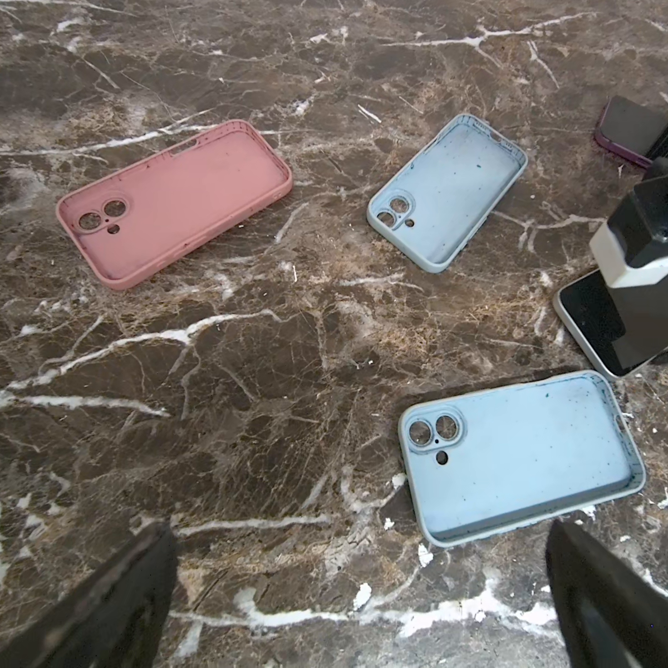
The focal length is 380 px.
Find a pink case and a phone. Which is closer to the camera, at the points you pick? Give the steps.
Pink case: pixel (142, 216), depth ≈ 26.0 cm
Phone: pixel (635, 133), depth ≈ 35.5 cm
Comparison: 26.0 < 35.5
Answer: pink case
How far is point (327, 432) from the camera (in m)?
0.23
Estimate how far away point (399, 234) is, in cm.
28.3
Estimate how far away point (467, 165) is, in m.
0.32
